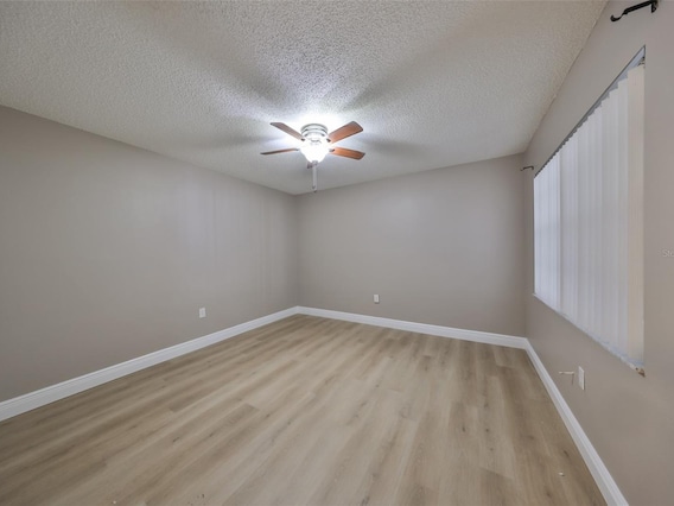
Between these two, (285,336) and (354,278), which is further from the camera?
(354,278)

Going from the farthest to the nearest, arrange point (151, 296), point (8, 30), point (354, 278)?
point (354, 278), point (151, 296), point (8, 30)

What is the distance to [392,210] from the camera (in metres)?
4.00

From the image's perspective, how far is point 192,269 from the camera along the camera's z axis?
10.4 ft

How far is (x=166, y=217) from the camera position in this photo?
2871 mm

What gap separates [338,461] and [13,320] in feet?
8.93

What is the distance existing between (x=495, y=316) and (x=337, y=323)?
2276 millimetres

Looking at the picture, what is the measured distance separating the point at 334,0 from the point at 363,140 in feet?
5.02

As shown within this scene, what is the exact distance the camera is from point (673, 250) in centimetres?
91

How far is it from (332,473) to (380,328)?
2.67 meters

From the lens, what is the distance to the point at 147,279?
2704 mm

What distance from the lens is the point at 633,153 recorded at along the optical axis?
1105mm

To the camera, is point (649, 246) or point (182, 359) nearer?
point (649, 246)

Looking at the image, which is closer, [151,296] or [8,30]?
[8,30]

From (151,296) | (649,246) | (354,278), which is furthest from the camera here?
(354,278)

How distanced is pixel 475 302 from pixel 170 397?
3.63 meters

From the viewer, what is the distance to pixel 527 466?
1.50m

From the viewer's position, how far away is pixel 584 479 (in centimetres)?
141

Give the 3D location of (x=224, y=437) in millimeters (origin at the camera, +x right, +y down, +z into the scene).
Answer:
(-774, 1264, 1666)

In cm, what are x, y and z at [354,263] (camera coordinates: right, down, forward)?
(28, 17, 437)

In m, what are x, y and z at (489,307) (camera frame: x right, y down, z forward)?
(1.99, 0.71, 3.37)

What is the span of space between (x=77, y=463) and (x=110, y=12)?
8.30 feet

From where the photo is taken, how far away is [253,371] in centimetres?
259
